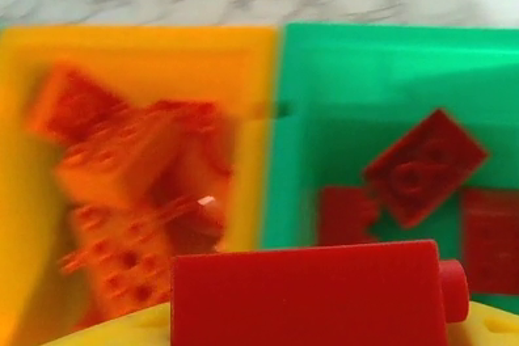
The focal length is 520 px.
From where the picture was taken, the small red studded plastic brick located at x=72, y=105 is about 22.1 centimetres away.
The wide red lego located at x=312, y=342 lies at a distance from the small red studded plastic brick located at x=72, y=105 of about 18.9 centimetres.
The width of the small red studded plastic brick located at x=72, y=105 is 2.8 centimetres.
